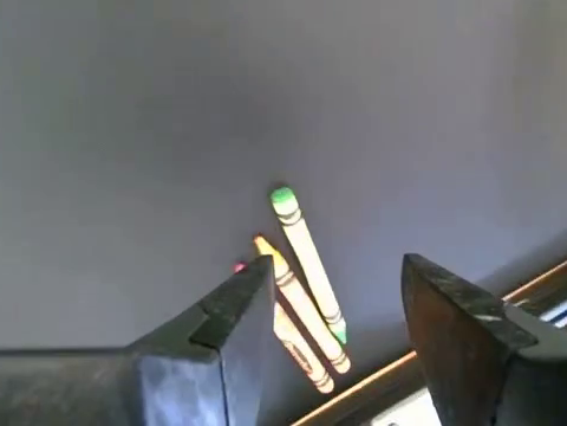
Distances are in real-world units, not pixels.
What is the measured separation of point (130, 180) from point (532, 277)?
0.22m

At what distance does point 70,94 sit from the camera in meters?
0.13

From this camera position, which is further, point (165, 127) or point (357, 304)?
point (357, 304)

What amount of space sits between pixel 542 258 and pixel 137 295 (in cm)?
21.4

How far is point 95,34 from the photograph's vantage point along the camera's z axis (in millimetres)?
121

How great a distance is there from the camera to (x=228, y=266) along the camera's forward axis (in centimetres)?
16.6

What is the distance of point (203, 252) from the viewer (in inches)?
6.32

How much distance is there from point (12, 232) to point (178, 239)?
5.7cm

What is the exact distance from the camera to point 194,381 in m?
0.05

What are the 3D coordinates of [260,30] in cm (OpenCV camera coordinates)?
(-0.8, -6.3, 13.1)

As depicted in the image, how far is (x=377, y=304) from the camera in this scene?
19.4 cm

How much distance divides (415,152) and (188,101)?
3.76 inches

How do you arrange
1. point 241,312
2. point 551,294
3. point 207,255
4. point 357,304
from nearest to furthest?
point 241,312
point 207,255
point 357,304
point 551,294

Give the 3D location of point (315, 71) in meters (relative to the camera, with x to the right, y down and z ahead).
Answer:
(0.012, -0.052, 0.141)

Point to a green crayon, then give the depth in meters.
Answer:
[307,266], 0.171 meters

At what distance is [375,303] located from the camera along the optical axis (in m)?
0.19

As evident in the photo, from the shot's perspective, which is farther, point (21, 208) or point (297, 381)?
point (297, 381)

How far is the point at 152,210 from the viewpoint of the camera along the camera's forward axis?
0.15 m
